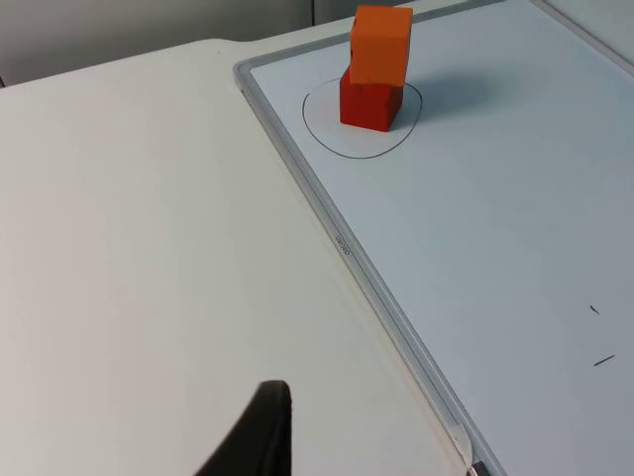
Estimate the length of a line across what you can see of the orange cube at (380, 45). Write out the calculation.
Physical span ≈ 5.1 cm
Opposite edges: (351, 44), (409, 47)
Apparent span = sqrt((409 - 351)^2 + (47 - 44)^2) = 58 px
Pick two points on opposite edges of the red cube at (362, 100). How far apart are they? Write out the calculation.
Physical span ≈ 6.1 cm
Opposite edges: (340, 93), (397, 113)
Apparent span = sqrt((397 - 340)^2 + (113 - 93)^2) = 60 px
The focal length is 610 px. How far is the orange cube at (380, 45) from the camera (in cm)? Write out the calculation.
Depth = focal length * physical span / apparent span = 610 * 5.1 / 58 = 53.6 cm
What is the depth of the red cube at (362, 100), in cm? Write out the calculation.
Depth = focal length * physical span / apparent span = 610 * 6.1 / 60 = 62.0 cm
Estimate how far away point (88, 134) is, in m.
0.623
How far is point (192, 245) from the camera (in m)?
0.517
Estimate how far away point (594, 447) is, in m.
0.387
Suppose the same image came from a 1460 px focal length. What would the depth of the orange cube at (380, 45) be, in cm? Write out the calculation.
Depth = focal length * physical span / apparent span = 1460 * 5.1 / 58 = 128.4 cm
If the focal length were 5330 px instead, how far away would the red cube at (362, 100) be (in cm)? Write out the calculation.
Depth = focal length * physical span / apparent span = 5330 * 6.1 / 60 = 541.9 cm
